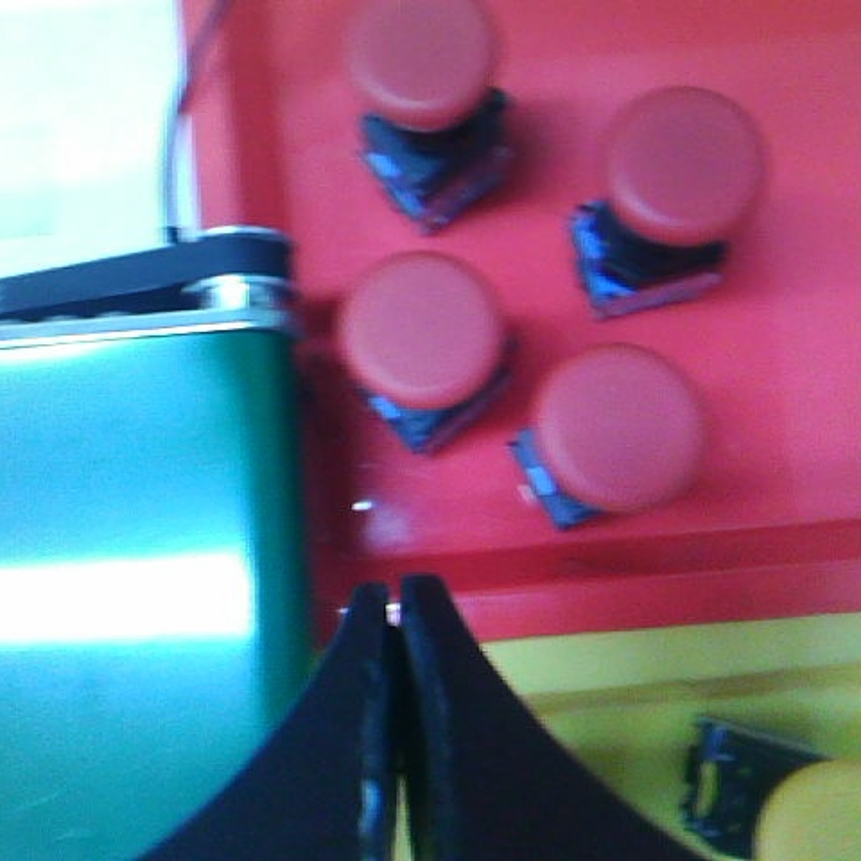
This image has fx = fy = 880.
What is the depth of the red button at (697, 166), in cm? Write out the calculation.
Actual span ≈ 3.5 cm
Edge pixels: (607, 166), (765, 166)
Span in the image = 765 − 607 = 158 px
Distance from the camera = focal length × actual span / span in the image = 880 × 3.5 / 158 = 19.5 cm
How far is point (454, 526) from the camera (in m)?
0.27
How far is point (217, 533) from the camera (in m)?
0.20
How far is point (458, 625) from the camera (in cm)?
10.0
